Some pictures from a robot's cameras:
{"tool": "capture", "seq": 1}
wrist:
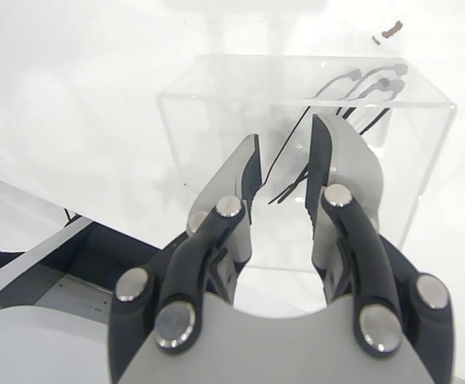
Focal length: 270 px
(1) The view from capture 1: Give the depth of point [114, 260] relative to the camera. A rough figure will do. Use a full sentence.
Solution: The z-distance from the camera to point [114, 260] is 58 cm.
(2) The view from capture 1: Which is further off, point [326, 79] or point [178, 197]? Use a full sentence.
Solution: Depth comparison of point [326, 79] and point [178, 197]: the farther is point [178, 197].
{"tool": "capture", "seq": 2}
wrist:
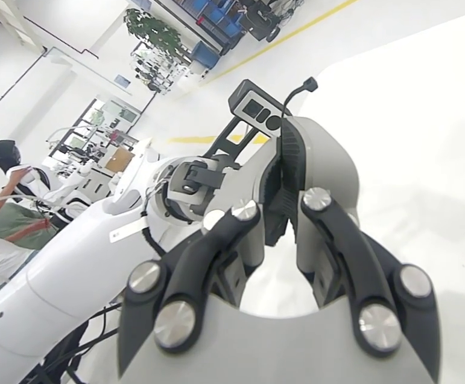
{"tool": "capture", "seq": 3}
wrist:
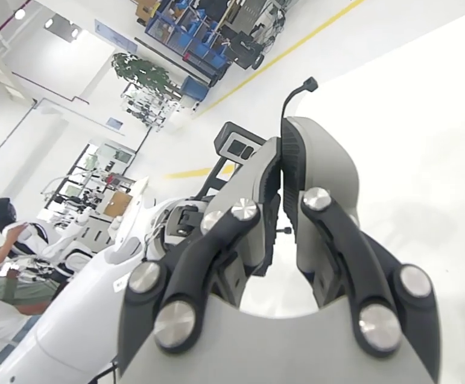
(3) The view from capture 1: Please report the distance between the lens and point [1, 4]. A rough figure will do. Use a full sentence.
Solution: Point [1, 4] appears at a camera distance of 12 cm.
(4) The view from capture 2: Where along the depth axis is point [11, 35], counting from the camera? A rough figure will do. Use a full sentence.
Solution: By my estimate, point [11, 35] is 606 cm from the camera.
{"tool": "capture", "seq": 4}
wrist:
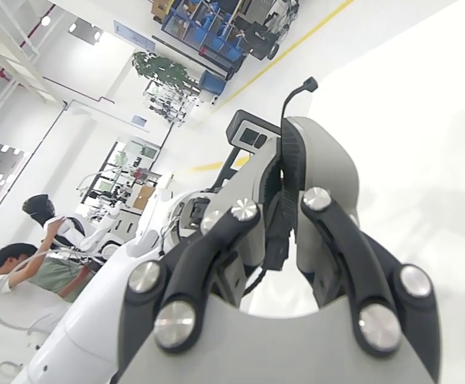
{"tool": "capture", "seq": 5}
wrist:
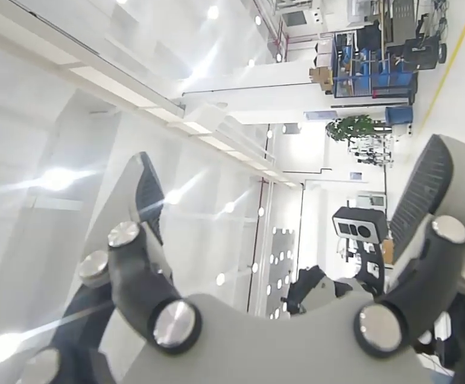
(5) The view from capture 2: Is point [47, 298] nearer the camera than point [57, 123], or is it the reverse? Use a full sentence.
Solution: Looking at point [47, 298] and point [57, 123], the camera sits closer to point [47, 298].
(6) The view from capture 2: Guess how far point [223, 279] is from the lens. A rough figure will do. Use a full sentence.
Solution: Point [223, 279] sits 8 cm from the camera.
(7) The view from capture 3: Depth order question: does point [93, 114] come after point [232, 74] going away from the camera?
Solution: Yes
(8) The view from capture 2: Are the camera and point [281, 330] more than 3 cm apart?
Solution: Yes
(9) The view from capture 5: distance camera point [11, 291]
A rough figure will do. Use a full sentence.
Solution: Point [11, 291] appears at a camera distance of 463 cm.
